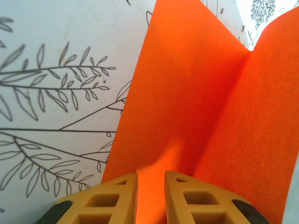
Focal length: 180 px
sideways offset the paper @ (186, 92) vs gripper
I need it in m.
0.016 metres to the right

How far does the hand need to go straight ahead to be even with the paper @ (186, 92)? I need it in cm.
1.2 centimetres

